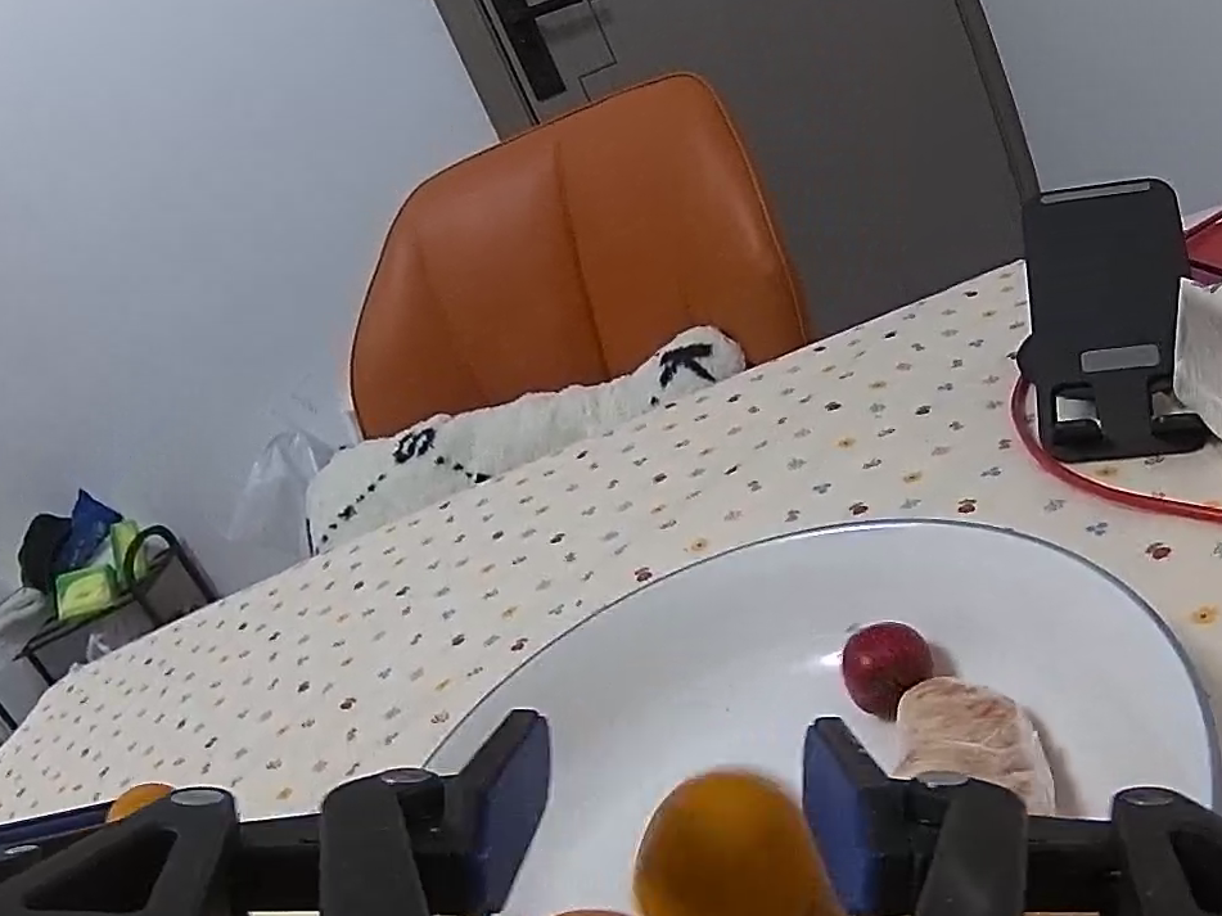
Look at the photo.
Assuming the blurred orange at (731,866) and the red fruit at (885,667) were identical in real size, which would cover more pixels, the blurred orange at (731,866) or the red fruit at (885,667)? the blurred orange
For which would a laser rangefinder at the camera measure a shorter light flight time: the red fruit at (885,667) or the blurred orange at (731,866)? the blurred orange
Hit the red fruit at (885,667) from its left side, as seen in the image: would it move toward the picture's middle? no
